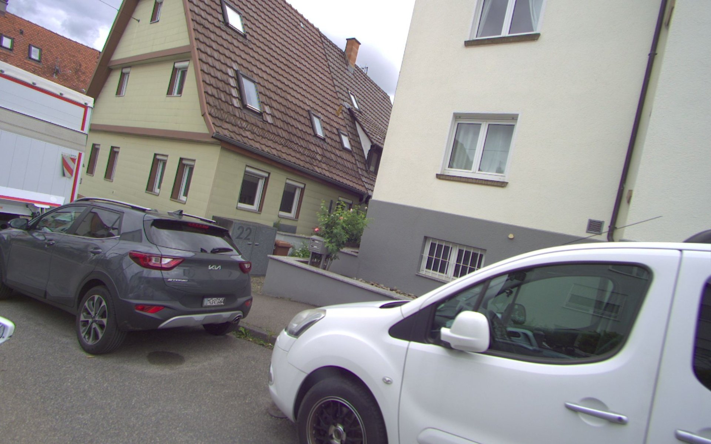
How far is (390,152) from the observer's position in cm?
876

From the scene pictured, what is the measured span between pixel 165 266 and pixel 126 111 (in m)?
11.4

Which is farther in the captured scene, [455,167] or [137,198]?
[137,198]

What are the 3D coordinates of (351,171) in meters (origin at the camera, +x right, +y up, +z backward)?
(-0.22, 2.20, -13.81)

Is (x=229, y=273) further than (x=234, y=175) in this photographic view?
No

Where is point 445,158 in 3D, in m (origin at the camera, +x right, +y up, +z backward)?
(1.92, 1.55, -7.99)

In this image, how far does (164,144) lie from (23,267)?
720 cm

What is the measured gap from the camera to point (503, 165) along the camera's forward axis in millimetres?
7710

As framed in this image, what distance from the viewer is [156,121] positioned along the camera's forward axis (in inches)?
435

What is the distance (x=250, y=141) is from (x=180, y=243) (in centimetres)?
515

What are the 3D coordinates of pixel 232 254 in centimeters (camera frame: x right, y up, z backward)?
(-154, -27, -451)

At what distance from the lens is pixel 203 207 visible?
9.23 m

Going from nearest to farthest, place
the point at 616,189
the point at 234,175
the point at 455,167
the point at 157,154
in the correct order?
1. the point at 616,189
2. the point at 455,167
3. the point at 234,175
4. the point at 157,154

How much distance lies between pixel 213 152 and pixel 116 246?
19.5 feet

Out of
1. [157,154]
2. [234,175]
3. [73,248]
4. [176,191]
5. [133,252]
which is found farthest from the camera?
[157,154]

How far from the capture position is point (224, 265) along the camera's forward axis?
4.20 m

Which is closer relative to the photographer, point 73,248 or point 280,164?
point 73,248

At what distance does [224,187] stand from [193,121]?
210 centimetres

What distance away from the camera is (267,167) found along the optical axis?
408 inches

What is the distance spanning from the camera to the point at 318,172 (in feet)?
39.0

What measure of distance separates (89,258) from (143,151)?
9116mm

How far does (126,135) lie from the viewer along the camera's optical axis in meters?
12.3

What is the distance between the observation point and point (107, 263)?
3663 mm
